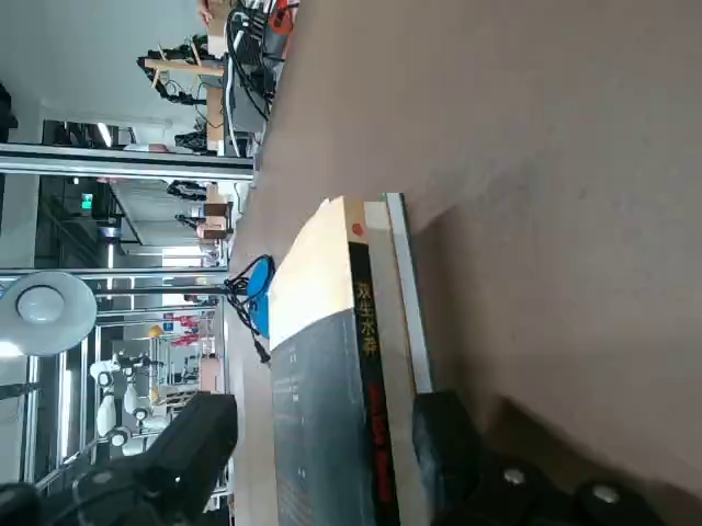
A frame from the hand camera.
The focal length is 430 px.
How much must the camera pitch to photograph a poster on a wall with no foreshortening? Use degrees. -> roughly 19 degrees
